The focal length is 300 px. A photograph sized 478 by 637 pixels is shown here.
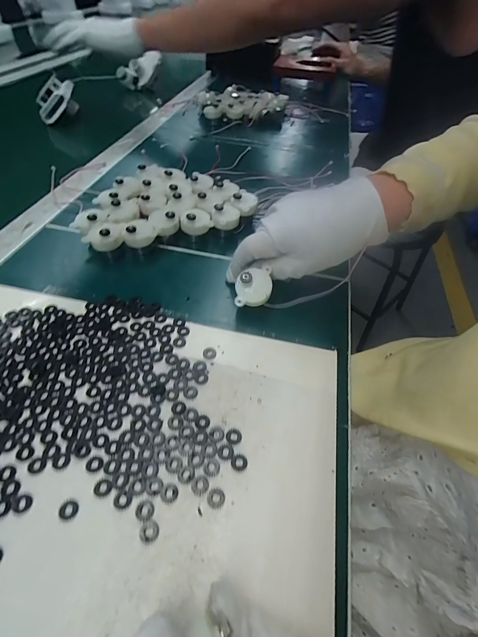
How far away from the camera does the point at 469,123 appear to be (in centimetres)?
29.7

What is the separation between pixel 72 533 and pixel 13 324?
177 mm

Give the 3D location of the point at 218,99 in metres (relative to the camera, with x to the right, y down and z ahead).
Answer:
(-0.039, -0.419, 0.582)

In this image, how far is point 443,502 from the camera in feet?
0.678

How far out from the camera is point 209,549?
16.8cm

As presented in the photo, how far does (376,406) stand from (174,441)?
0.185m

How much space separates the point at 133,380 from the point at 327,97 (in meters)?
0.976

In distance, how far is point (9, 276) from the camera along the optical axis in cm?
30.3

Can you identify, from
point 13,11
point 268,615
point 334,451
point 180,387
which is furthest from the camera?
point 13,11

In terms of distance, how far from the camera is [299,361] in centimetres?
25.1

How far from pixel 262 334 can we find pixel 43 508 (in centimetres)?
19.0

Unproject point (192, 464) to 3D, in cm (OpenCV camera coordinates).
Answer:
(-3.0, 9.4, 19.5)

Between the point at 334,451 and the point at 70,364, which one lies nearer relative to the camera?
the point at 334,451

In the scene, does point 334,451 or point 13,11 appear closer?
point 334,451

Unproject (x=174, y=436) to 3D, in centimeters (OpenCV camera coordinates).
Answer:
(-4.4, 8.0, 20.6)

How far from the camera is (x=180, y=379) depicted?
0.235 metres

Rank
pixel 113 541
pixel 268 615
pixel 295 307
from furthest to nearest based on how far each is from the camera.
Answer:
pixel 295 307 → pixel 113 541 → pixel 268 615

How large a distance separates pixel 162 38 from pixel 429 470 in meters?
0.748

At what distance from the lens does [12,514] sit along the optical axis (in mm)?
175

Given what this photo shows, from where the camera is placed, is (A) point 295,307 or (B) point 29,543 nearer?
(B) point 29,543

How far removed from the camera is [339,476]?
0.647 feet

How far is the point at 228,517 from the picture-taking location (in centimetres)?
17.8

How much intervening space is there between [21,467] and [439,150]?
0.418m
